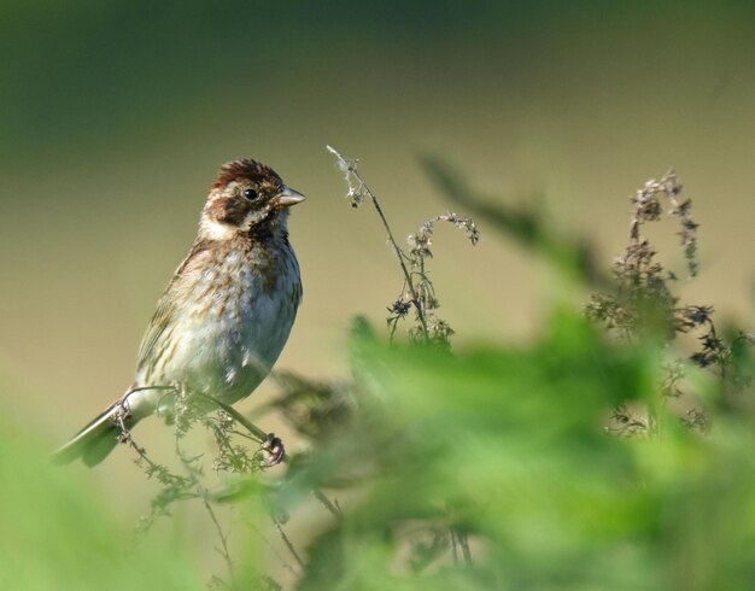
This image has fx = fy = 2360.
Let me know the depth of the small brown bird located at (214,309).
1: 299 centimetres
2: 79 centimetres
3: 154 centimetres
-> 2
